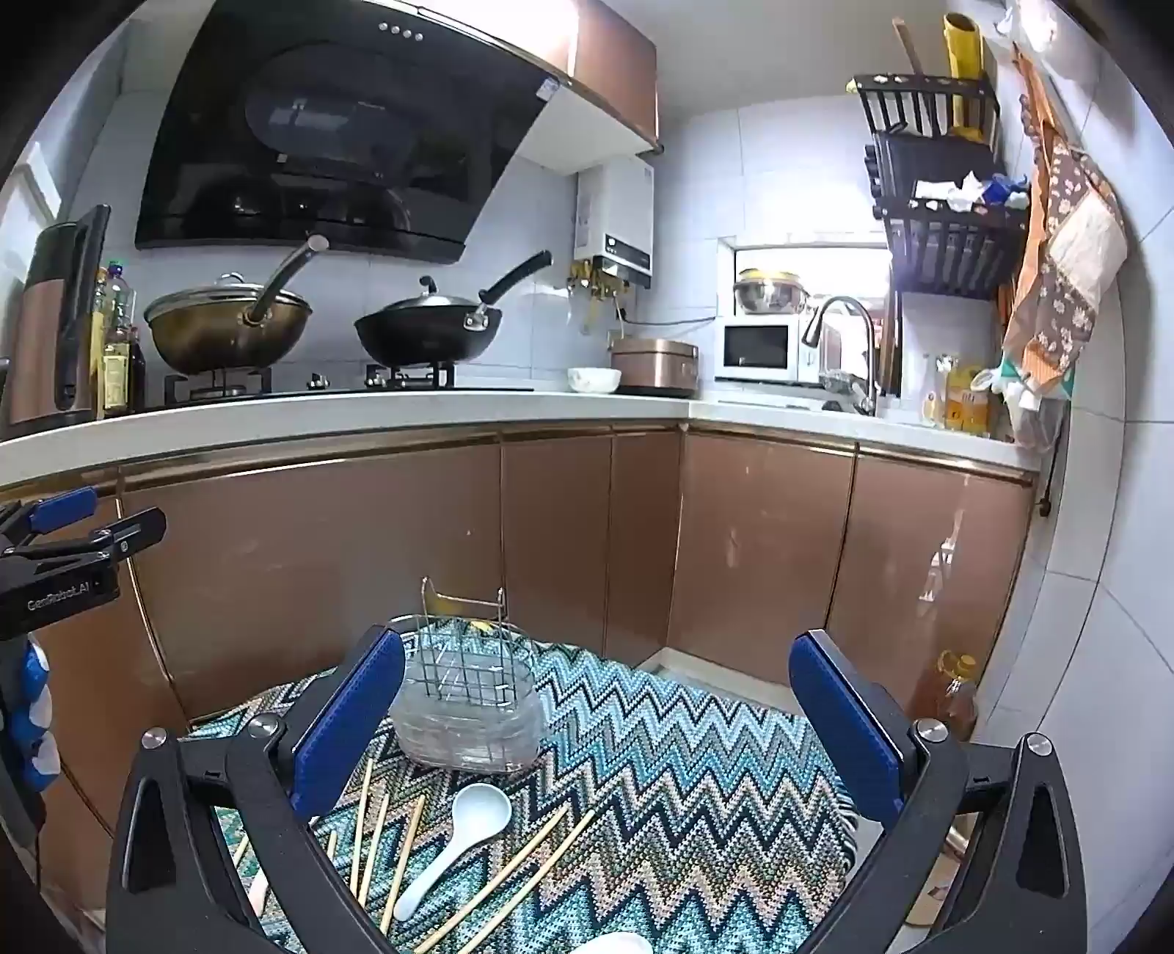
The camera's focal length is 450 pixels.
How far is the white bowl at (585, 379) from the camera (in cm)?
147.1
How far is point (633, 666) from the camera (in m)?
1.173
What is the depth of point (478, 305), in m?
0.771
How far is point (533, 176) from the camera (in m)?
1.266
